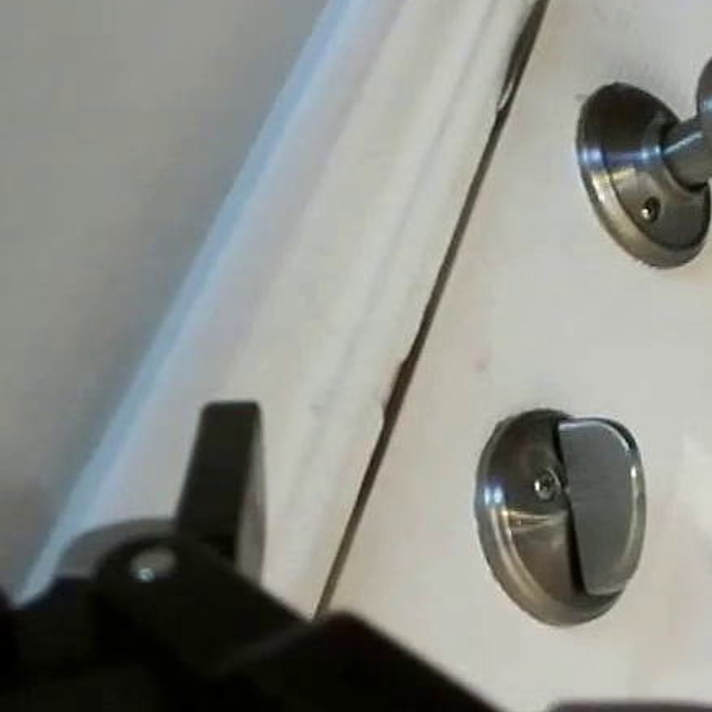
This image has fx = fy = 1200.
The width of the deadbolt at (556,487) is 4.9 cm.
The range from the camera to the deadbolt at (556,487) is 35.5 cm.
